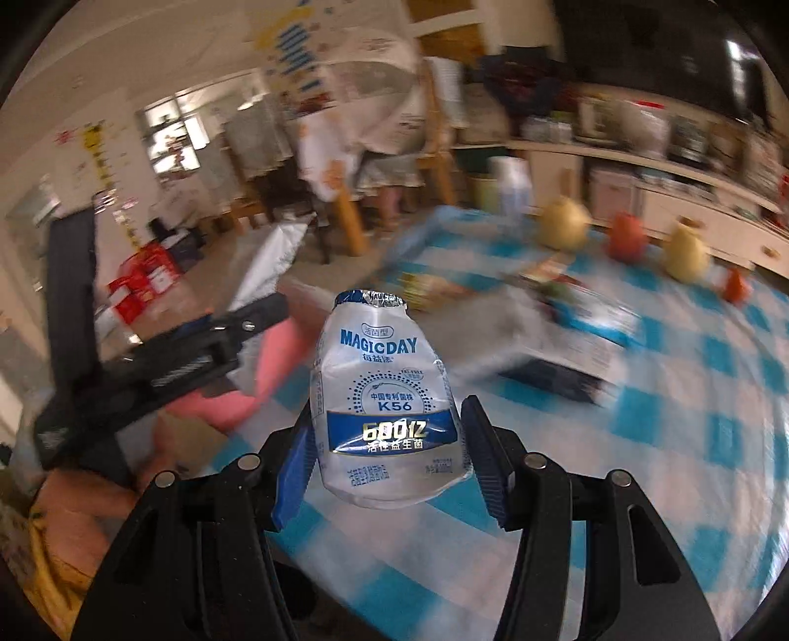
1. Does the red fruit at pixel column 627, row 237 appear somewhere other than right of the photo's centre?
No.
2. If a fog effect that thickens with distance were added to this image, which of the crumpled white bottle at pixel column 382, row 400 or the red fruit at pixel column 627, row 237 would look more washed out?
The red fruit.
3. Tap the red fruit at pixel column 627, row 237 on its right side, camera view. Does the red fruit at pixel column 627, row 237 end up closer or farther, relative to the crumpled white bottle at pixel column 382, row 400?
Closer.
